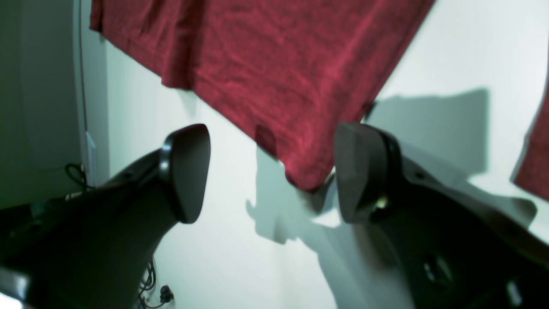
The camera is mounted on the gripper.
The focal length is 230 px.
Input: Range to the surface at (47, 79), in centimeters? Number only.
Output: 50.0
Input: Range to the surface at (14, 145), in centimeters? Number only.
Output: 51.6
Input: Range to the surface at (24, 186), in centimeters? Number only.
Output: 56.3
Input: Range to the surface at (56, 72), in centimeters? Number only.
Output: 50.2
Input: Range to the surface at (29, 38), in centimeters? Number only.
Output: 45.4
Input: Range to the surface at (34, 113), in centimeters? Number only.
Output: 51.1
